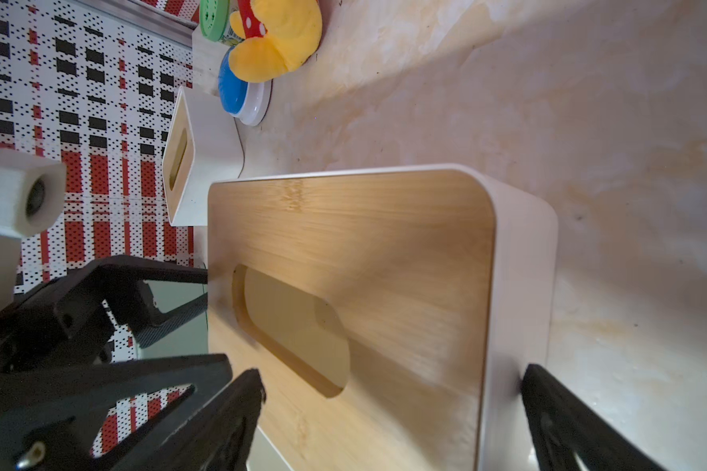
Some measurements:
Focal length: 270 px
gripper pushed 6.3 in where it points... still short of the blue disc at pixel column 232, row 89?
yes

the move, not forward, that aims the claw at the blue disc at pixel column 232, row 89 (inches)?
left by 7.5 in, then up by 3.6 in

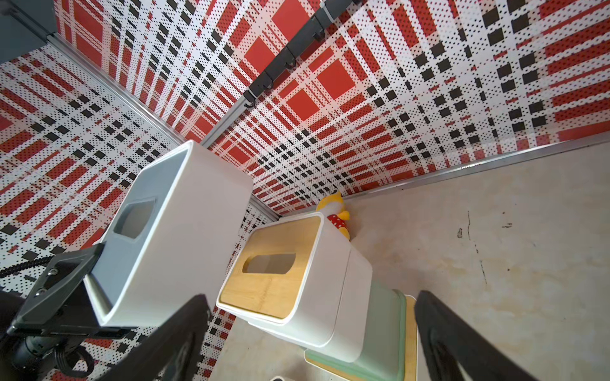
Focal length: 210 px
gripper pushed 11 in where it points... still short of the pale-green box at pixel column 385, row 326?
no

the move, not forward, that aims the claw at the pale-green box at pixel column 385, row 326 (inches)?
right by 4.3 in, then down by 8.2 in

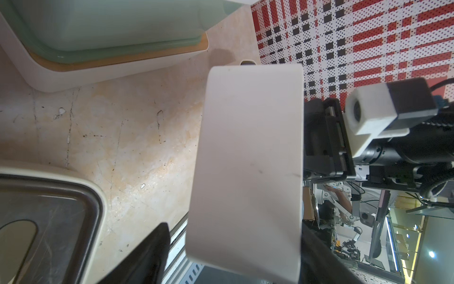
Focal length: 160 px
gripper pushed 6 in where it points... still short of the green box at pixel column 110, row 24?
no

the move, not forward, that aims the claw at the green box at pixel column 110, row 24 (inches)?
left by 3.3 in, then up by 4.2 in

